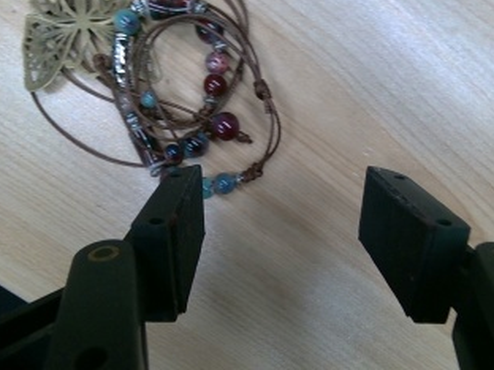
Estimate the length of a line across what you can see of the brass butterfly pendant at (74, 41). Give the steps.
True size: about 3.0 cm
Opposite edges: (24, 41), (111, 41)
Apparent size = 111 - 24 = 87 px
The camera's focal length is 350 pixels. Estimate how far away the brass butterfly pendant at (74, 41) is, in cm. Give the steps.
Depth = focal length * true size / apparent size = 350 * 3.0 / 87 = 12.1 cm
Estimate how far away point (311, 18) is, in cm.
11.8
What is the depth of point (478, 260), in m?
0.066
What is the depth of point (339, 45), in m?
0.120
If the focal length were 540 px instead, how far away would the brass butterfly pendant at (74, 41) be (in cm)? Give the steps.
Depth = focal length * true size / apparent size = 540 * 3.0 / 87 = 18.6 cm
